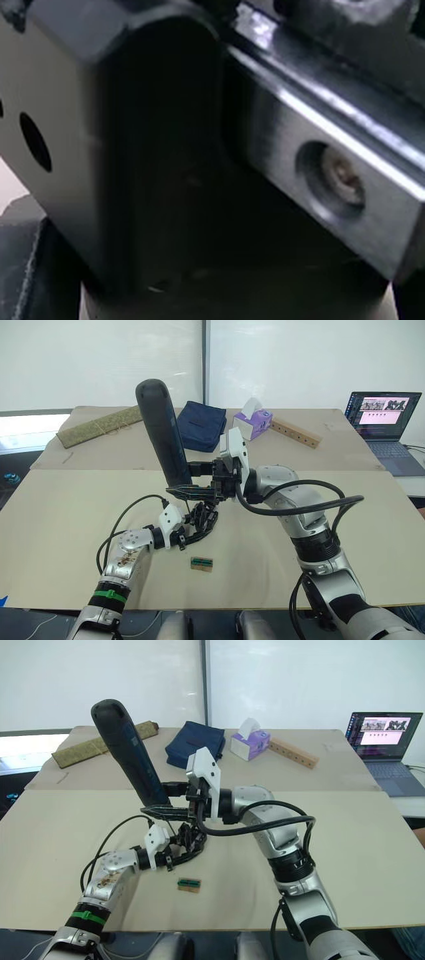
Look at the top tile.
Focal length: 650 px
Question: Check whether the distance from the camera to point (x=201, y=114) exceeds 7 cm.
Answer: no

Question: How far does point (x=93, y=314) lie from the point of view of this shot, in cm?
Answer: 8.9 cm

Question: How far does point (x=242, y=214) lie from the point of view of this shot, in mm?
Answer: 62 mm

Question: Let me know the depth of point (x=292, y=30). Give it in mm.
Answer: 56 mm

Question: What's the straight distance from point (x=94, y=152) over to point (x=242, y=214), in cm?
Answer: 1.6 cm

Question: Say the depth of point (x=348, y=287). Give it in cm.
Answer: 7.5 cm

